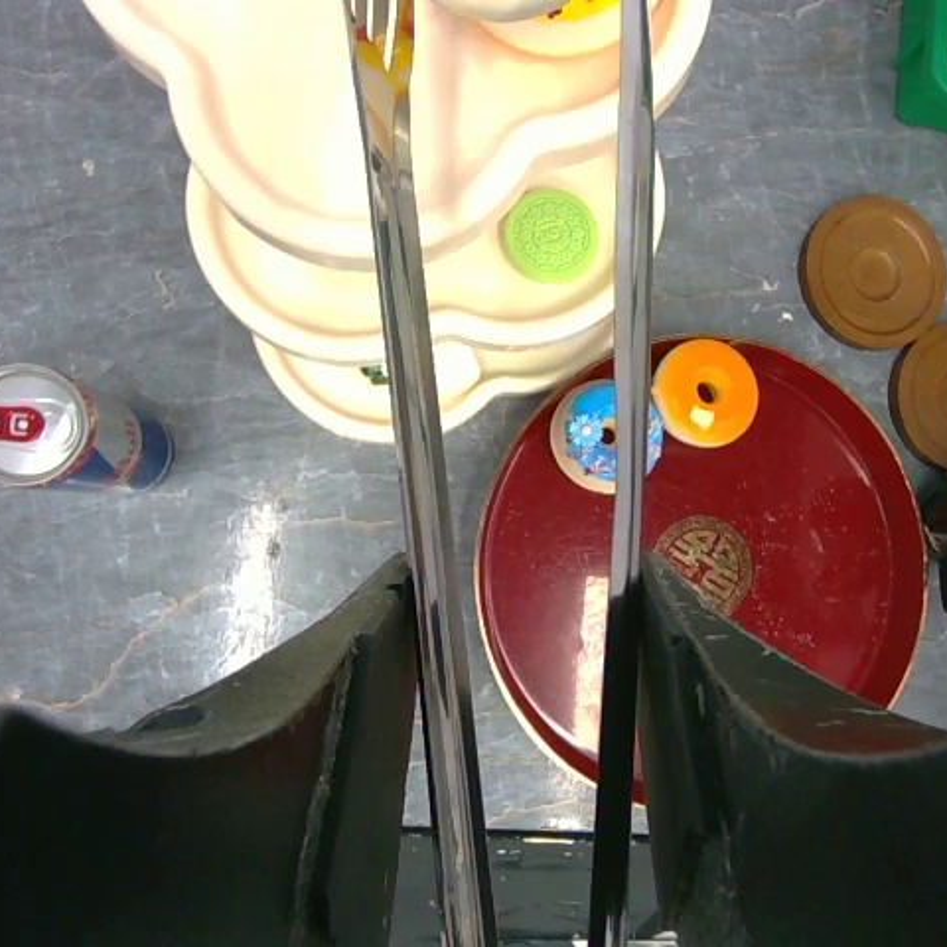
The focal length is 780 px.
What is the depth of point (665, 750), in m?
0.115
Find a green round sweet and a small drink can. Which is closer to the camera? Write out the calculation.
Green round sweet: pixel (549, 233), depth ≈ 36.0 cm
Small drink can: pixel (52, 433), depth ≈ 32.3 cm
Depths: 32.3 < 36.0
Closer: small drink can
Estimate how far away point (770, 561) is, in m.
0.515
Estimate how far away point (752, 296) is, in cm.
53.0
